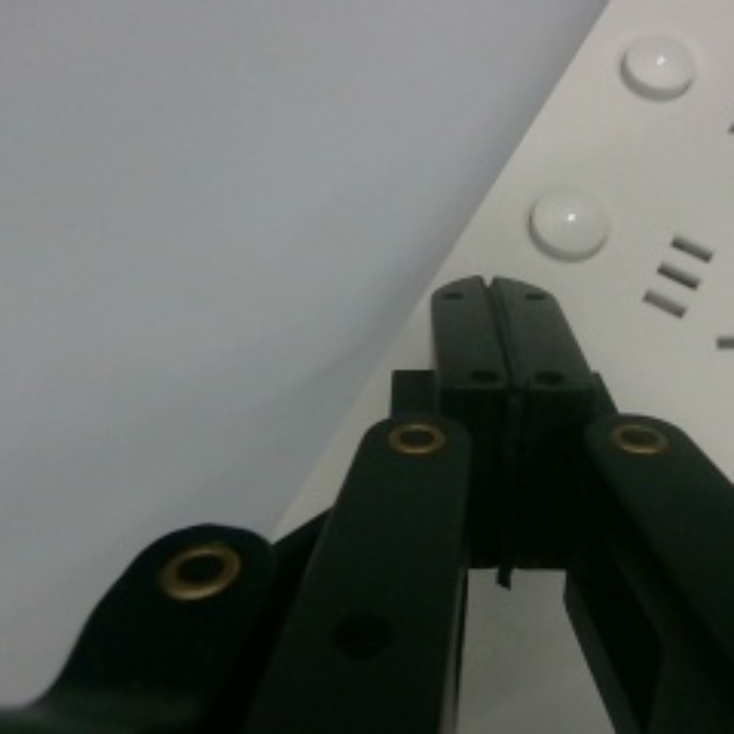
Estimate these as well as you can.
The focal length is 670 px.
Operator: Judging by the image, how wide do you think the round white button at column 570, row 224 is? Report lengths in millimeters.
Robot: I'd put it at 15 mm.
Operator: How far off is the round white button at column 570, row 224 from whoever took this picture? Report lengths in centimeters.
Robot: Looks like 12.4 cm.
